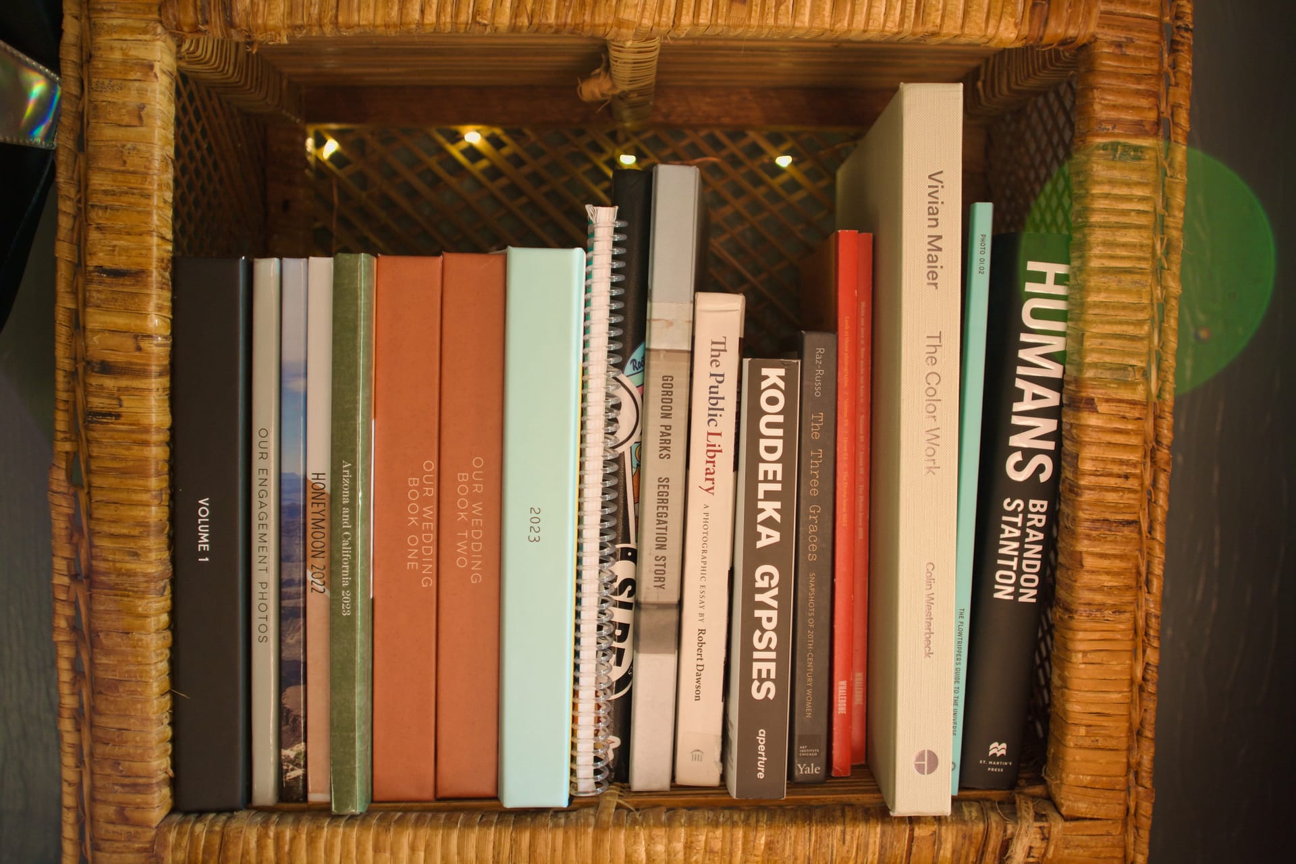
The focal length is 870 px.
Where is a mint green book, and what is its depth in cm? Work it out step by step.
Location: (971, 462)
Endpoints: (956, 793), (981, 202)
Span in the image = √((981 - 956)² + (793 - 202)²) = 592 px
True span ≈ 25.7 cm
Depth = focal length × true span / span in the image = 870 × 25.7 / 592 = 37.8 cm
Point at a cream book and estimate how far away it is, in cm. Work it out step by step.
Location: (910, 432)
Endpoints: (910, 84), (910, 815)
Span in the image = 815 - 84 = 731 px
True span ≈ 30.7 cm
Depth = focal length × true span / span in the image = 870 × 30.7 / 731 = 36.5 cm
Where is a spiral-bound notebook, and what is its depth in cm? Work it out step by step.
Location: (598, 511)
Endpoints: (587, 792), (603, 211)
Span in the image = √((603 - 587)² + (792 - 211)²) = 581 px
True span ≈ 25.2 cm
Depth = focal length × true span / span in the image = 870 × 25.2 / 581 = 37.7 cm
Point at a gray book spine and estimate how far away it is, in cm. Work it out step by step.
Location: (666, 465)
Endpoints: (646, 786), (677, 165)
Span in the image = √((677 - 646)² + (786 - 165)²) = 622 px
True span ≈ 26.9 cm
Depth = focal length × true span / span in the image = 870 × 26.9 / 622 = 37.6 cm
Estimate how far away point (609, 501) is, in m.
0.38
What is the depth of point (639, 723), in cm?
38.0
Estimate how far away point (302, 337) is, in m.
0.37
